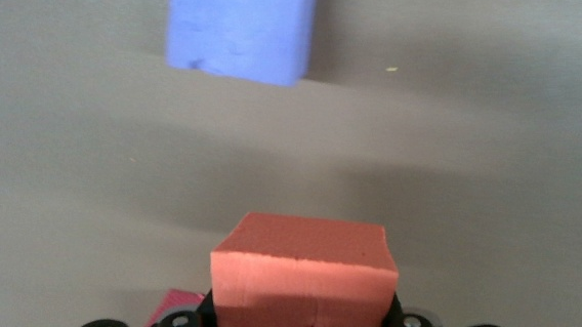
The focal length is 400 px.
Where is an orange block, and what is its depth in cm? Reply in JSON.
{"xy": [303, 287], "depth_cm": 11.9}
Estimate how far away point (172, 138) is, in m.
0.264
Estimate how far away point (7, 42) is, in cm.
24.9
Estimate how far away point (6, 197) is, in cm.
28.5
